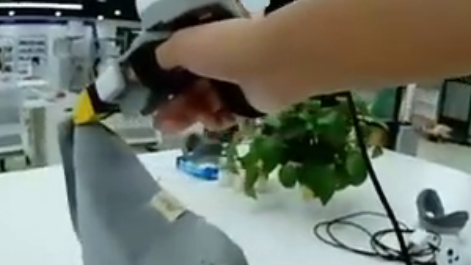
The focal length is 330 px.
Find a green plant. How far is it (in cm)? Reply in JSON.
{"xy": [303, 141], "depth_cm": 77.6}
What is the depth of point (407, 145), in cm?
305.0
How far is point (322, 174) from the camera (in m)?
0.75
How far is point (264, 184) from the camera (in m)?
0.94
